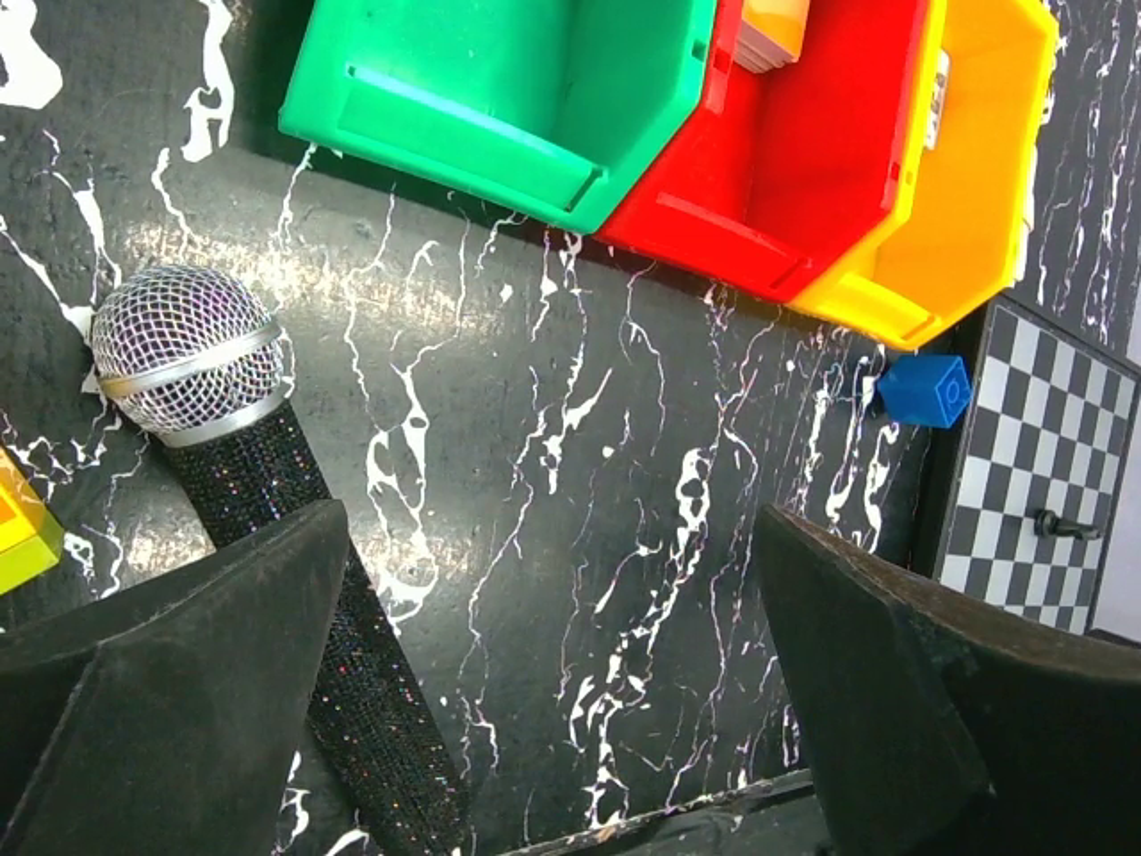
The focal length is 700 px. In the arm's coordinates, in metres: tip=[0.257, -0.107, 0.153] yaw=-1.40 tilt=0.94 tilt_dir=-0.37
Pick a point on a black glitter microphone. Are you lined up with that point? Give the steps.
Black glitter microphone: at (184, 343)
Where the gripper would land, going straight down: (339, 446)
Gap right in the picture ~ -0.057 m
Gap up in the picture ~ 0.037 m
Picture right, in the arm's axes = (cos(yaw), sin(yaw)) = (cos(-1.40), sin(-1.40)) = (0.170, -0.985)
Picture up, in the arm's axes = (-sin(yaw), cos(yaw)) = (0.985, 0.170)
Move = gap right * picture right + gap up * picture up = -0.057 * (0.170, -0.985) + 0.037 * (0.985, 0.170) = (0.027, 0.062) m
Goal = tip + move = (0.257, -0.107) + (0.027, 0.062) = (0.284, -0.045) m
Length of the move = sqrt(0.027**2 + 0.062**2) = 0.068 m
Lined up (within 0.02 m)? 0.068 >= 0.02, so no
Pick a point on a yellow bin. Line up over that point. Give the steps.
Yellow bin: at (940, 257)
Where the gripper would land, going straight down: (339, 446)
Gap right in the picture ~ 0.329 m
Gap up in the picture ~ 0.093 m
Picture right, in the arm's axes = (cos(yaw), sin(yaw)) = (cos(-1.40), sin(-1.40)) = (0.170, -0.985)
Picture up, in the arm's axes = (-sin(yaw), cos(yaw)) = (0.985, 0.170)
Move = gap right * picture right + gap up * picture up = 0.329 * (0.170, -0.985) + 0.093 * (0.985, 0.170) = (0.148, -0.308) m
Goal = tip + move = (0.257, -0.107) + (0.148, -0.308) = (0.405, -0.415) m
Length of the move = sqrt(0.148**2 + (-0.308)**2) = 0.342 m
Lined up already (within 0.02 m)? 0.342 >= 0.02, so no
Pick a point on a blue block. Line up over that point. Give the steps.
Blue block: at (924, 391)
Where the gripper would land, going straight down: (339, 446)
Gap right in the picture ~ 0.340 m
Gap up in the picture ~ 0.016 m
Picture right, in the arm's axes = (cos(yaw), sin(yaw)) = (cos(-1.40), sin(-1.40)) = (0.170, -0.985)
Picture up, in the arm's axes = (-sin(yaw), cos(yaw)) = (0.985, 0.170)
Move = gap right * picture right + gap up * picture up = 0.340 * (0.170, -0.985) + 0.016 * (0.985, 0.170) = (0.074, -0.332) m
Goal = tip + move = (0.257, -0.107) + (0.074, -0.332) = (0.331, -0.439) m
Length of the move = sqrt(0.074**2 + (-0.332)**2) = 0.340 m
Lined up already (within 0.02 m)? 0.340 >= 0.02, so no
